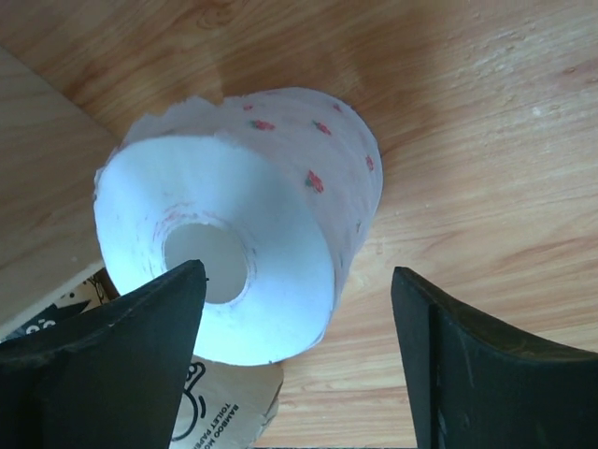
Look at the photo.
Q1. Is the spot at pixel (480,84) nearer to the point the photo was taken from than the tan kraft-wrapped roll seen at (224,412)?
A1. Yes

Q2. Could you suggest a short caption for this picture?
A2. Gripper reaching for a patterned paper roll

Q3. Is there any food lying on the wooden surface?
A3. No, none in view.

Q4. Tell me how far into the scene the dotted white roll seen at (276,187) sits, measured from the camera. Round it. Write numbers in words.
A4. Fourteen centimetres

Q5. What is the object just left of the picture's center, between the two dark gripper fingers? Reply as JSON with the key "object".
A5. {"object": "roll of toilet paper"}

